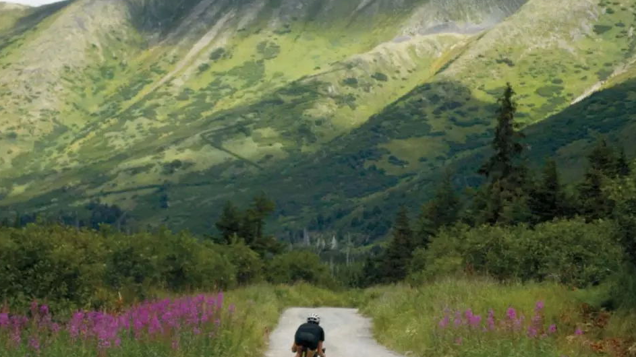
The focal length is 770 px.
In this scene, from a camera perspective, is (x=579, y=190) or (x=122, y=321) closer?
(x=122, y=321)

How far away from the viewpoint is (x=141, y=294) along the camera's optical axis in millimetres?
29752

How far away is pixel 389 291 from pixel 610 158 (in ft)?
93.1

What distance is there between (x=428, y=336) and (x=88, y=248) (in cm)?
989

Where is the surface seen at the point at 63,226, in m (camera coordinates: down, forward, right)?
(1.74, 27.86, -9.18)

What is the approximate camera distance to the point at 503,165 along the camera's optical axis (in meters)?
69.7

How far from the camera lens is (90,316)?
47.3ft

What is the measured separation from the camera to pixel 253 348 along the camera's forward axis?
2135 centimetres

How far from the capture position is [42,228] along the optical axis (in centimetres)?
2297

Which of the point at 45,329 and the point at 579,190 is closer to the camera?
the point at 45,329

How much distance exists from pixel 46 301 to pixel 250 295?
74.1 ft

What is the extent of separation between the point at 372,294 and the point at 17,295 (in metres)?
38.7

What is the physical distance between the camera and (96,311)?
17765 mm

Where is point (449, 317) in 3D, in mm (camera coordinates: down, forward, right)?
(3582, 19905, 3381)

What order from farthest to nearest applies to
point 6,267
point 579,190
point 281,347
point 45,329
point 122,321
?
1. point 579,190
2. point 281,347
3. point 6,267
4. point 122,321
5. point 45,329

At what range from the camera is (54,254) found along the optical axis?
1921 cm

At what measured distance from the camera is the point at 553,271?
1036 inches

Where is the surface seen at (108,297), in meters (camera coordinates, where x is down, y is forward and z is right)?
(3.21, 20.86, -5.66)

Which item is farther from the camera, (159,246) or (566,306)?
(159,246)

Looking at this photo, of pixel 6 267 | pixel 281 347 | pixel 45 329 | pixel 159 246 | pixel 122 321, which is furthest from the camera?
pixel 159 246

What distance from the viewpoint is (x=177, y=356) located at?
47.8ft

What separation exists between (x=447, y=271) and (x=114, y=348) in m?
33.3

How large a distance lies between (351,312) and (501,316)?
87.7 feet
